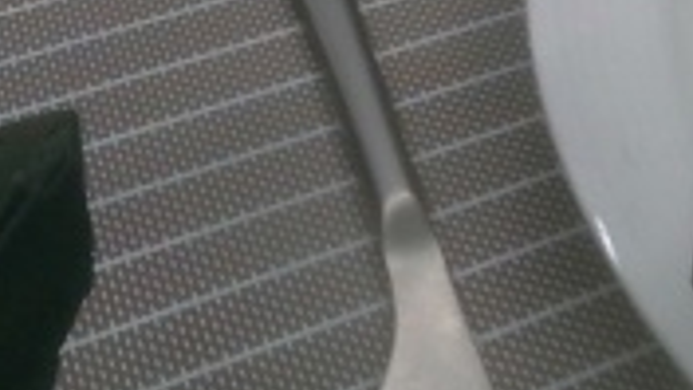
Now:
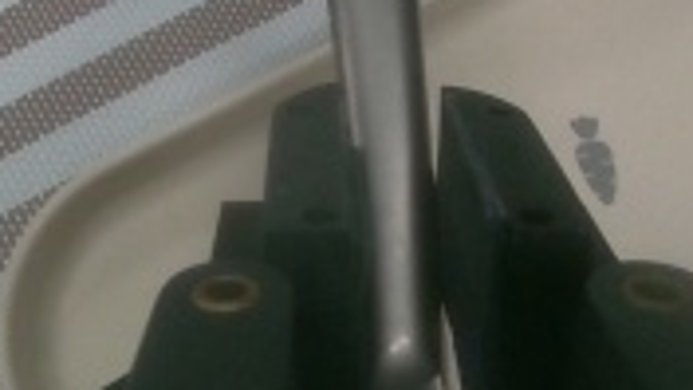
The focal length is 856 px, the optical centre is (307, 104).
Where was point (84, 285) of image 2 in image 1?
out of view
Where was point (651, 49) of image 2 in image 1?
out of view
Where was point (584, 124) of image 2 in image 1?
out of view
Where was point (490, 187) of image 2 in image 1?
on the gripper
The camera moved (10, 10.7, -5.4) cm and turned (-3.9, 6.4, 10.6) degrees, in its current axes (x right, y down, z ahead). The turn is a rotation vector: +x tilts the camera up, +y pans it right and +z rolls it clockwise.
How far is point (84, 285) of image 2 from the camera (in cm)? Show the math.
Match in image 1: out of view, so can't triangulate
Estimated depth ≈ 16.5 cm
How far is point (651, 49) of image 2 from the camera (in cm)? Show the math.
Match in image 1: out of view, so can't triangulate
Estimated depth ≈ 19.5 cm
